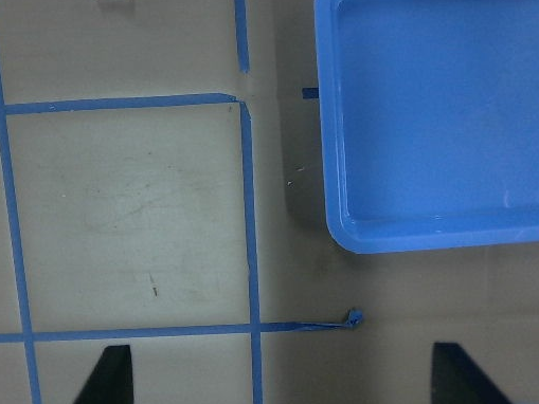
- the tray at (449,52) along-axis offset from the gripper tips: 0.320m
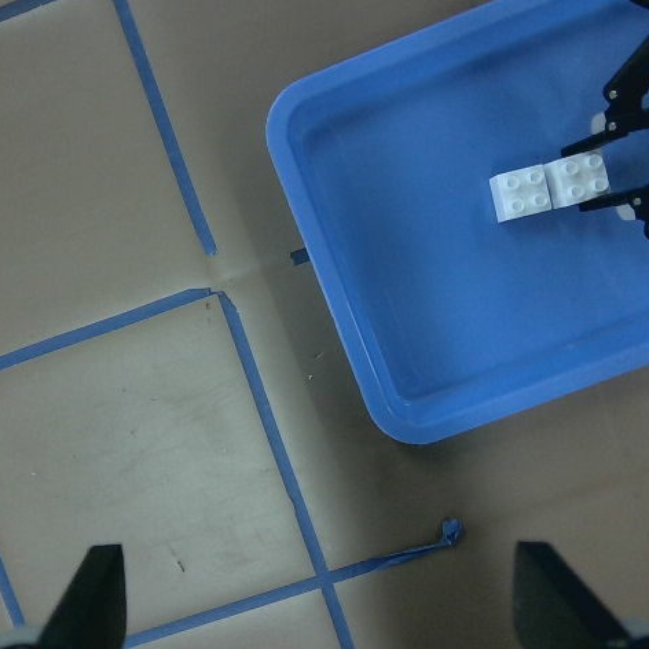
- the tray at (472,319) along-axis offset from the gripper tips: 0.311m
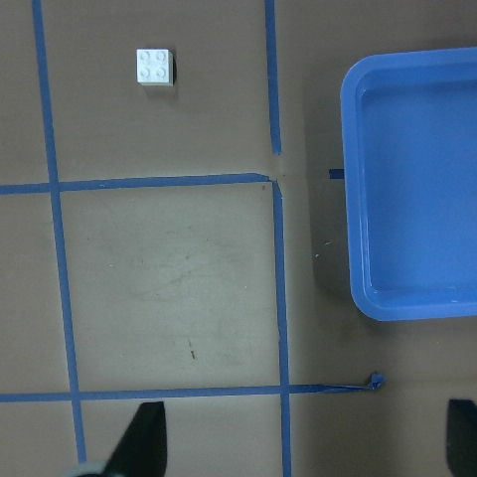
- the tray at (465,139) along-axis offset from the gripper tips: 0.335m
